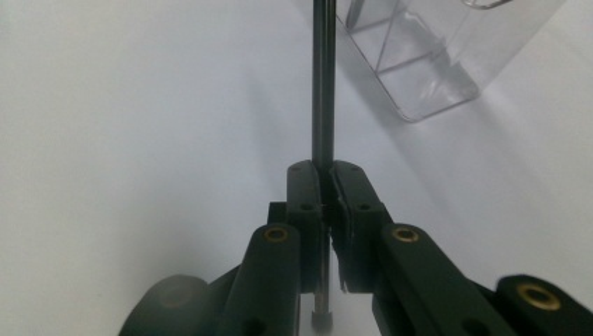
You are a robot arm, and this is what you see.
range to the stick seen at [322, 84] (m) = 0.083
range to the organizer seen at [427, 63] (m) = 0.151
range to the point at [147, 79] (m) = 0.215
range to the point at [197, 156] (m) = 0.190
